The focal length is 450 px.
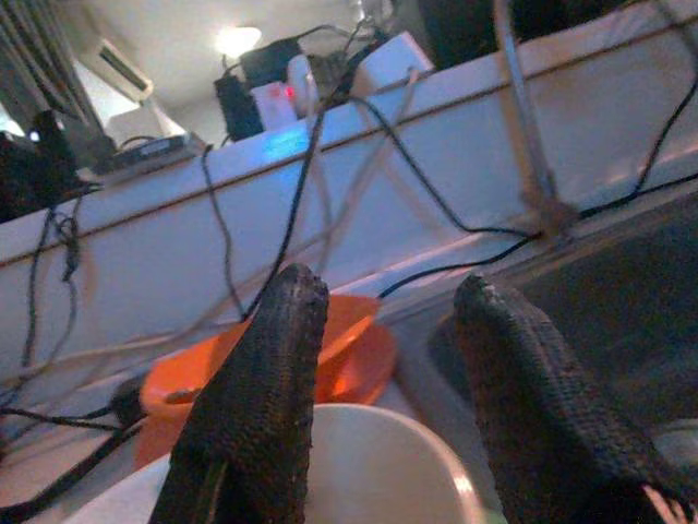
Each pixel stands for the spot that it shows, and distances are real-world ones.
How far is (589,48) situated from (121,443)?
658 mm

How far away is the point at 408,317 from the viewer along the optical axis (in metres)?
0.455

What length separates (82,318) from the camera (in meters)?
0.479

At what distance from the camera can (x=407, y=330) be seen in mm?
426

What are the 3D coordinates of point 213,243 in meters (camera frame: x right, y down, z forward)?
(-0.153, -0.020, 0.483)

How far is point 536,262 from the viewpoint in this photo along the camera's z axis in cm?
48.4

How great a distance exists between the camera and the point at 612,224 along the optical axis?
0.510 m

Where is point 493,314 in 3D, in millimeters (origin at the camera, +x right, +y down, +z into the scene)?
(26, 10, 80)

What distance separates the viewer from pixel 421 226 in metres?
0.530

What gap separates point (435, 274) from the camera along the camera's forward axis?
532 mm

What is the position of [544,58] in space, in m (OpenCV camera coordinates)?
(0.229, -0.242, 0.515)

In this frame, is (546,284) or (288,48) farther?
(288,48)

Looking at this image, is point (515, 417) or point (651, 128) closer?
point (515, 417)

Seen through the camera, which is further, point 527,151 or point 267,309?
point 527,151

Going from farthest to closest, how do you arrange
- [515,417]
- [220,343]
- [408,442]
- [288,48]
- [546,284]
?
[288,48] > [546,284] > [220,343] > [408,442] > [515,417]

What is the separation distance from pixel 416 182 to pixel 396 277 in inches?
4.54

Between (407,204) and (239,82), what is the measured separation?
0.258m

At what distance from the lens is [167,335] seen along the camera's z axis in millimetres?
488

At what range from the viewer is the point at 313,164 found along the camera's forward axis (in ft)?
1.621

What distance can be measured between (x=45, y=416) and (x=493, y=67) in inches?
24.29

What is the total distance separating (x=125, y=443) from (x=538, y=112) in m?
0.575

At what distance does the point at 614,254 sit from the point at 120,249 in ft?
1.768

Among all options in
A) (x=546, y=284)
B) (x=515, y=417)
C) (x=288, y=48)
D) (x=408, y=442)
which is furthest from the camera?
(x=288, y=48)
